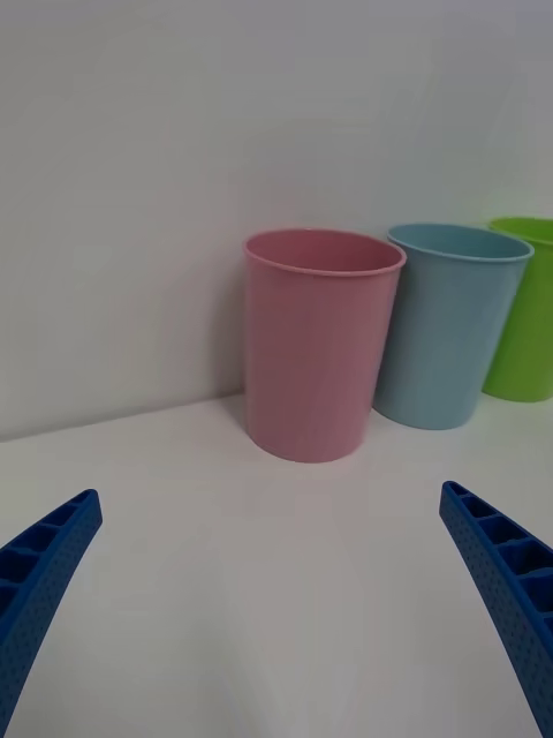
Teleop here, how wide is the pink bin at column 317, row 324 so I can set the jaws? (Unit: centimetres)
14.3 centimetres wide.
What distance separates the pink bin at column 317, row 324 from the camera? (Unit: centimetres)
That's 42.2 centimetres.
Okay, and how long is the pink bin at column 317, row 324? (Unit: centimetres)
close to 26.3 centimetres
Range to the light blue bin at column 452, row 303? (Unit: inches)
About 19.1 inches from the camera.
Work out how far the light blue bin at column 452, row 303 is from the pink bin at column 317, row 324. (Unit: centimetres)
Around 16.7 centimetres, point to point.
